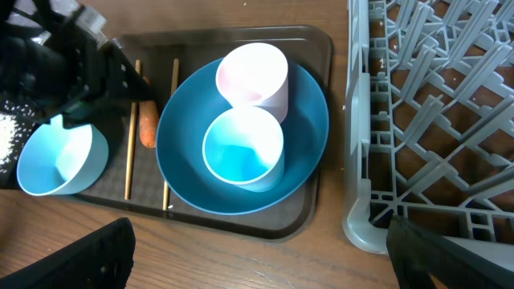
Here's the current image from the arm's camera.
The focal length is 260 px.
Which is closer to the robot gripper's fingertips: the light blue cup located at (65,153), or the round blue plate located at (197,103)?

round blue plate

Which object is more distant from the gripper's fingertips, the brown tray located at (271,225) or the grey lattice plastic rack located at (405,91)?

grey lattice plastic rack

